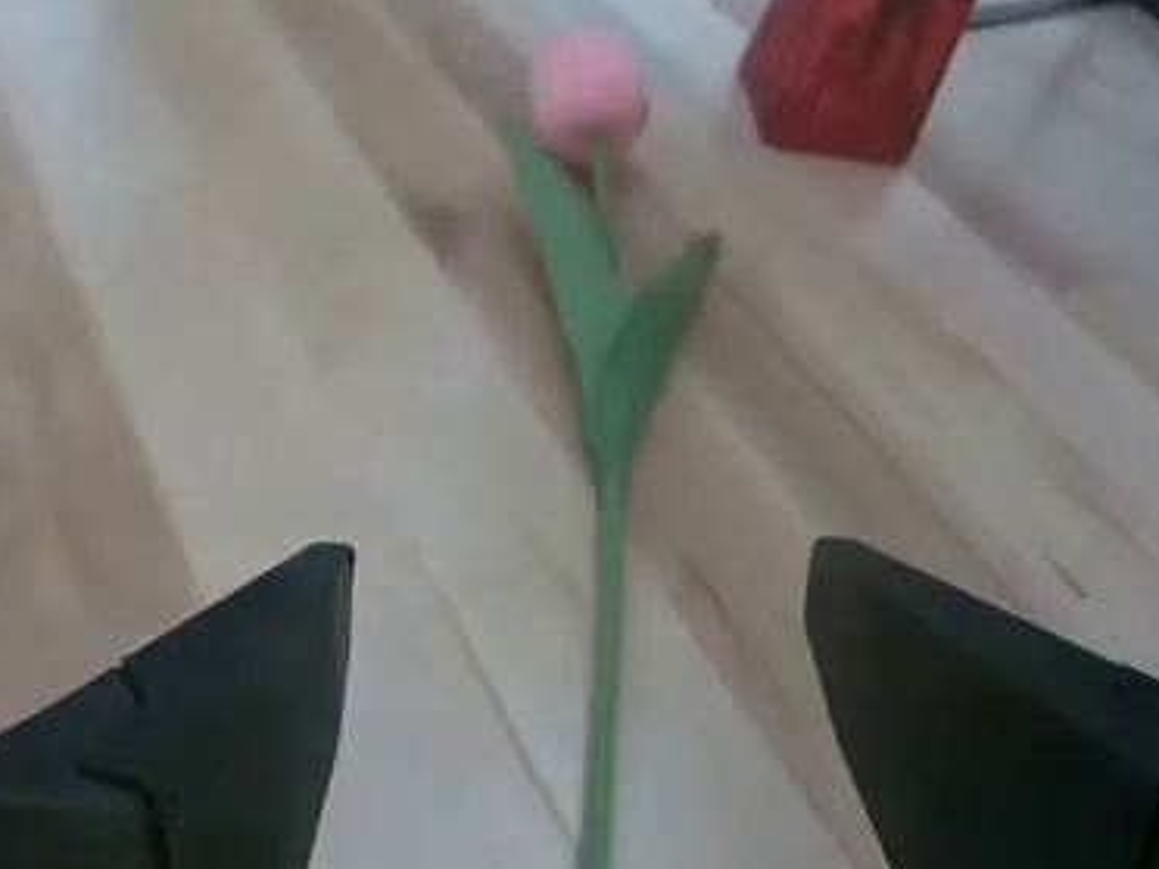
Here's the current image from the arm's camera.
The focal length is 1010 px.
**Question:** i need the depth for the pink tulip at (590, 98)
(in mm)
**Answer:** About 299 mm from the camera.

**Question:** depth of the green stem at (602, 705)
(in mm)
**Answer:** About 196 mm.

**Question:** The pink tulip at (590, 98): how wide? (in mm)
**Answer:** Approximately 35 mm.

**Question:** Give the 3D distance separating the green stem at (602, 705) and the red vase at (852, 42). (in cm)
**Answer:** I get 23.0 cm.

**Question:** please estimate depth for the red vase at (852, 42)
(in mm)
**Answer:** Close to 316 mm.

